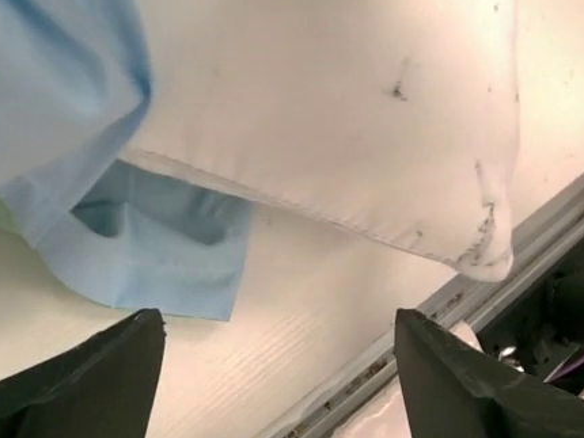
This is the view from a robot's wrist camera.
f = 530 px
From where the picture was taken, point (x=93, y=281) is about 0.31 m away.
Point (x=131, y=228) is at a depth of 0.32 m.
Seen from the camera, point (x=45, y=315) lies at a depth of 0.30 m.
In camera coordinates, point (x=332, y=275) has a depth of 0.38 m.
